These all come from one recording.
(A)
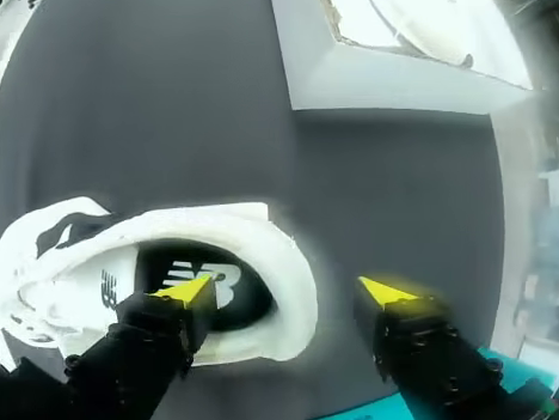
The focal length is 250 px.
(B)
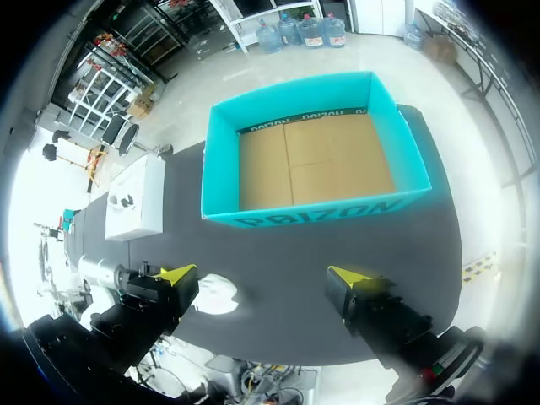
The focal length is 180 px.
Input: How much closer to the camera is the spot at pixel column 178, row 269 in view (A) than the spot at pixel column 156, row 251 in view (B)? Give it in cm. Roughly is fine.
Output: 40
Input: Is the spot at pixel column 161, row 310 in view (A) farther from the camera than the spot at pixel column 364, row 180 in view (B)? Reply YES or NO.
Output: NO
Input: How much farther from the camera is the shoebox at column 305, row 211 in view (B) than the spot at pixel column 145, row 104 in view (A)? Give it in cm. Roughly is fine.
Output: 9
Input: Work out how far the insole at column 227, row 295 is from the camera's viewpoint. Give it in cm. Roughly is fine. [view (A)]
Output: 15
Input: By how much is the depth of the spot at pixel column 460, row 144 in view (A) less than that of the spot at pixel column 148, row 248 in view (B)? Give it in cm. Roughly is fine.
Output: 34
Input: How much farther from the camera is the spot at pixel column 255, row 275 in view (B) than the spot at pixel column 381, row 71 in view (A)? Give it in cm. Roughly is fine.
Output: 28
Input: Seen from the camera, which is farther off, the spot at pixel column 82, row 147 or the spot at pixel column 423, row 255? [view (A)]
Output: spot at pixel column 423, row 255
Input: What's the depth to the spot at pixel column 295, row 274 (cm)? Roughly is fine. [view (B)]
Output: 38
